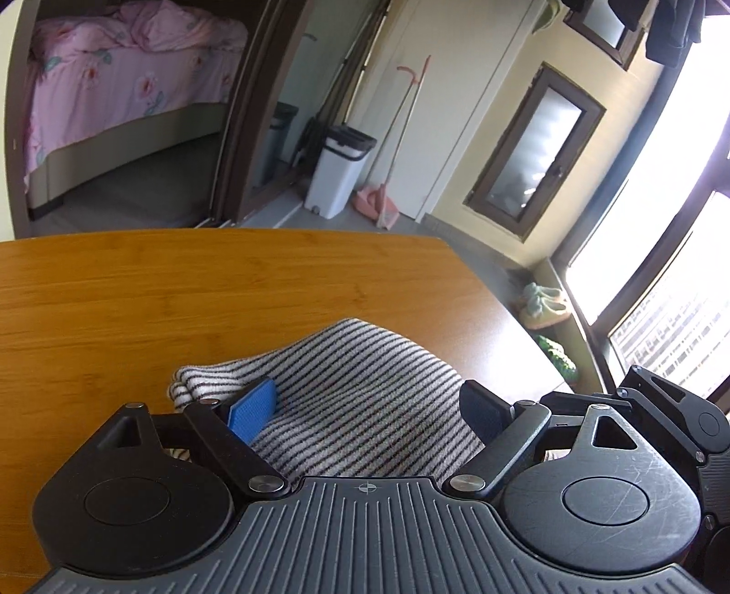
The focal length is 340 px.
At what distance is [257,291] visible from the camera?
262 mm

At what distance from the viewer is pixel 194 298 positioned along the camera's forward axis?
0.23 meters

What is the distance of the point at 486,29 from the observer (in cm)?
119.1

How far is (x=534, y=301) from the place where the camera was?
1.46m

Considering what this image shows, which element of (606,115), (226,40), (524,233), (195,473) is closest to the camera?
(195,473)

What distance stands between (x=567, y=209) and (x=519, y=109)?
62.5cm

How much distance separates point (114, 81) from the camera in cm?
73.1

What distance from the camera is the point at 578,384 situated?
46.63 inches

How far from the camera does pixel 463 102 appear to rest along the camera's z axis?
4.766 feet

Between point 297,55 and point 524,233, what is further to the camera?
point 524,233

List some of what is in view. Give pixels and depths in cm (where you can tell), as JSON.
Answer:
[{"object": "wooden table", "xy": [183, 297], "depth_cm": 22.4}, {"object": "grey-and-black striped garment", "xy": [365, 389]}, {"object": "white bin", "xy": [340, 174], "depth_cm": 136.6}]

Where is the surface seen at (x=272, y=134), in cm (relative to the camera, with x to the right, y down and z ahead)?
(-39.9, -71.6, 129.3)

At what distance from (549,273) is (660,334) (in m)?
0.83

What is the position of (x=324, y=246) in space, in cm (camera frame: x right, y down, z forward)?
(-4.3, -5.8, 34.9)

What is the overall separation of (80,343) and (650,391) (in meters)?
0.34

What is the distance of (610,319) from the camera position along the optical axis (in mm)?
1234

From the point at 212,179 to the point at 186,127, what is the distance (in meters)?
0.70
